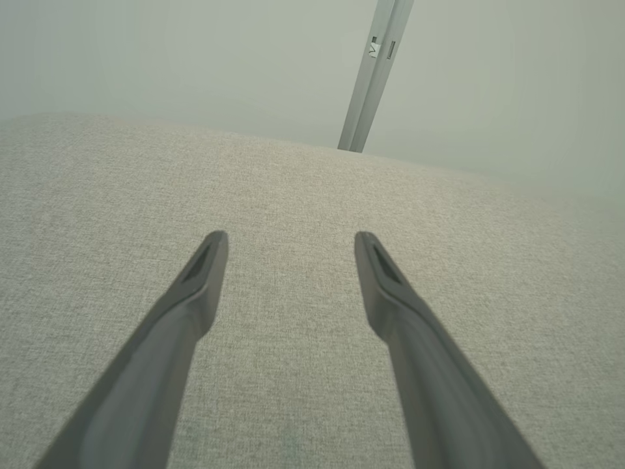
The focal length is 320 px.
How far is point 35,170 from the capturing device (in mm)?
267

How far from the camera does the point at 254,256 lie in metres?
0.239

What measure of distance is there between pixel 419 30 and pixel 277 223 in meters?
0.609

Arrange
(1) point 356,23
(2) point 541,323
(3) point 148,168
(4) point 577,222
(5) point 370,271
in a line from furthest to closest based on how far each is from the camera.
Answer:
(1) point 356,23 → (4) point 577,222 → (3) point 148,168 → (2) point 541,323 → (5) point 370,271

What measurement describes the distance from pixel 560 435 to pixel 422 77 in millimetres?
702

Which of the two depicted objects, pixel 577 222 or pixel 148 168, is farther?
pixel 577 222

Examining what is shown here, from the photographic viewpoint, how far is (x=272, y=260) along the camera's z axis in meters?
0.241

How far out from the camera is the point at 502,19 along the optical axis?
25.34 inches

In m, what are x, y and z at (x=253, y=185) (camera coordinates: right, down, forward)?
(-0.060, -0.051, 0.318)

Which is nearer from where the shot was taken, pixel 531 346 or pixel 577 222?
pixel 531 346

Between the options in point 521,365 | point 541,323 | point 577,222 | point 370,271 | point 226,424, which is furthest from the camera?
point 577,222

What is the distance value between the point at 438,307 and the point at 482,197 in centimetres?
23.2

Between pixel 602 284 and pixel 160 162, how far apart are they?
45.7 centimetres

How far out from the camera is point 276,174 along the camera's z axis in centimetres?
34.7

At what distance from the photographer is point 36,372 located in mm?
147

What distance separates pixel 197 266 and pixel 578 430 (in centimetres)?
25.2

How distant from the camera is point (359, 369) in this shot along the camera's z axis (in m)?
0.194

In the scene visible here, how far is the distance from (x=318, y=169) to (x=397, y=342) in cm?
32.5

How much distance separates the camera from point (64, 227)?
8.63 inches

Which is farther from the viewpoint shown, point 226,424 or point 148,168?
point 148,168

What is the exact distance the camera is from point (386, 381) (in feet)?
0.635

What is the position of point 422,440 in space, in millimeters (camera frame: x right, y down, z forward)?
(21, 39, 62)

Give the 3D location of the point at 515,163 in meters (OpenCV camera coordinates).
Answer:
(0.530, -0.188, 0.853)
